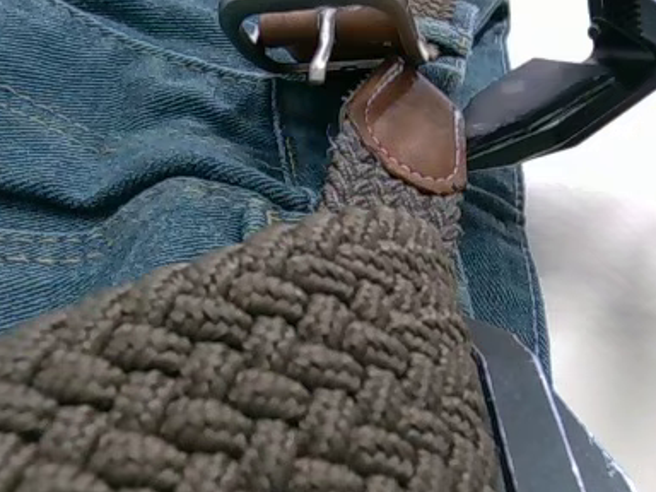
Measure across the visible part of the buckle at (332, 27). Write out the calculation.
True size: about 3.5 cm
Edges: (230, 39), (413, 19)
Size in pixels = sqrt((413 - 230)^2 + (39 - 19)^2) = 184 px
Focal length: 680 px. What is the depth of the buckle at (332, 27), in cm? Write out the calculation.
Distance from the camera = focal length * true size / size in pixels = 680 * 3.5 / 184 = 12.9 cm
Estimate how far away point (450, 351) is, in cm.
6.7
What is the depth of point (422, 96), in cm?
13.6
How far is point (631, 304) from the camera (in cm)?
20.4
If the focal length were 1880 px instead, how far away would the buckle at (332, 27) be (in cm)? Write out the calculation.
Distance from the camera = focal length * true size / size in pixels = 1880 * 3.5 / 184 = 35.8 cm
